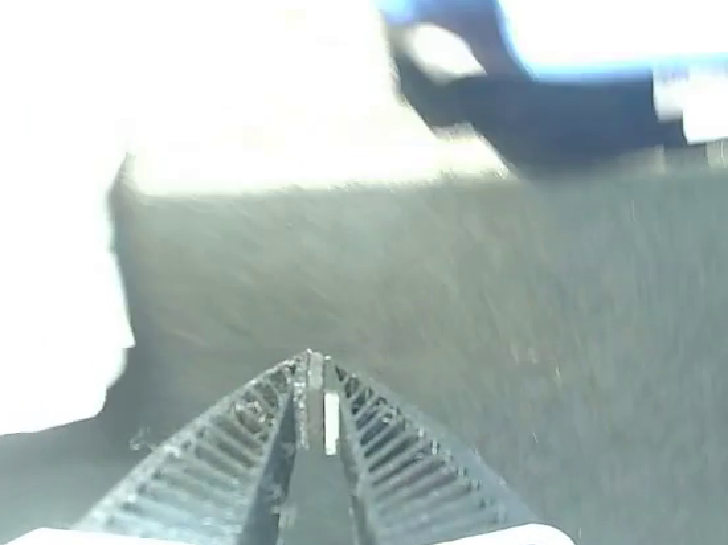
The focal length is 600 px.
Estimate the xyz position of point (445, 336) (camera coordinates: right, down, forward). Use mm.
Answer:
(27, 21, 198)

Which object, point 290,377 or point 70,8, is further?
point 70,8

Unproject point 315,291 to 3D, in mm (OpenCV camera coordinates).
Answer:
(-16, 6, 196)

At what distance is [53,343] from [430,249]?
0.420 feet

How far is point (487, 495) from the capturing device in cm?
9.1

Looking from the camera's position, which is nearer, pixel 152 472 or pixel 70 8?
pixel 152 472

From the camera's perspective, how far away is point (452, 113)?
0.630 ft

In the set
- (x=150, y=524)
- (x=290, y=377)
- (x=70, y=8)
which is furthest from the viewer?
(x=70, y=8)

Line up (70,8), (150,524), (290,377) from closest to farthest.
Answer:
(150,524), (290,377), (70,8)

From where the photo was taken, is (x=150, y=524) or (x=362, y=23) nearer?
(x=150, y=524)

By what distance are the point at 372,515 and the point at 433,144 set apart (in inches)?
5.18

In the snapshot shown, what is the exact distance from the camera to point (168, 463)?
9.5 cm

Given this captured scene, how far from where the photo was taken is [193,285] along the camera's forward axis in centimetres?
19.5

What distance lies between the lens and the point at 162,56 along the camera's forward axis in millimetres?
189

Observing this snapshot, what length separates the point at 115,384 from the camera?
0.647 ft

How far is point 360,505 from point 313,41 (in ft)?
0.482

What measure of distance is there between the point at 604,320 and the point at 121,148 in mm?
165

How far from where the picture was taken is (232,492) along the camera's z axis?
0.091 m

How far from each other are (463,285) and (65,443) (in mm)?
143

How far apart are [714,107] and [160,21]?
0.575 ft

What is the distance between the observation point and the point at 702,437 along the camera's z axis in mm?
202

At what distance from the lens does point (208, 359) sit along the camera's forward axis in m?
0.197

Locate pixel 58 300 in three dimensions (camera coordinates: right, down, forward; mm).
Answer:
(-100, 9, 195)
